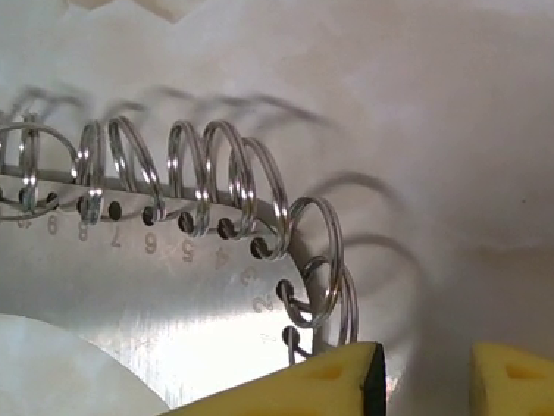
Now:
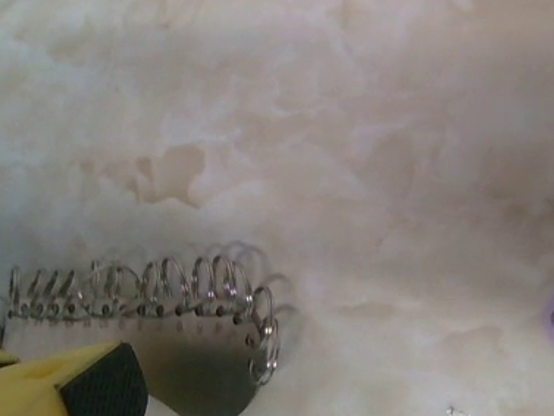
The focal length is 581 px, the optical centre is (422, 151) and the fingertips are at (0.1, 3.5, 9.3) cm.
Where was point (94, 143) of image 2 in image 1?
out of view
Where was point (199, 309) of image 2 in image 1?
[185, 219]
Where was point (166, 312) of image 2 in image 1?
[126, 215]
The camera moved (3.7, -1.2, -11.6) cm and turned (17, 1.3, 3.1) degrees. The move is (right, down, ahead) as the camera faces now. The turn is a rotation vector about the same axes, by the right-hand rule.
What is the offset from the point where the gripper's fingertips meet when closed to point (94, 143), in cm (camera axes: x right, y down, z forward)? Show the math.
Match in image 1: out of view, so can't triangulate
Depth ≈ 27.3 cm
Right of the camera ≈ -15.6 cm
Down from the camera ≈ -0.4 cm
From the fingertips = (right, down, depth) − fingertips = (-15.6, -0.4, 27.3) − (0.1, 3.5, 9.3) = (-15.7, -3.9, 18.0) cm
Between the fingers? no
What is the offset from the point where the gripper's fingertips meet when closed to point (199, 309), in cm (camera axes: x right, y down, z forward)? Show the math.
Match in image 1: (185, 219)
Lens distortion: small
Corrected for the turn = (185, 219) rotated by (-17, -1.3, -3.1) degrees = (157, 422)
Shift in y = 422 − 309 = 113 px
Pixels from centre = 422 − 151 = 271 px
Depth = (focal length × move down − pixels from centre × move ahead) / shift = (581 × (-1.2) − 271 × (-11.6)) / 113 = (-697.2 − (-3143.6)) / 113 = 2446.4 / 113 = 21.6 cm
Right of the camera = (x − centre x) × depth / focal length = (199 − 422) × 21.6 / 581 = -8.3 cm
Down from the camera = (y − centre y) × depth / focal length = (309 − 151) × 21.6 / 581 = 5.9 cm
From the fingertips = (right, down, depth) − fingertips = (-8.3, 5.9, 21.6) − (0.1, 3.5, 9.3) = (-8.4, 2.4, 12.3) cm
Between the fingers? no
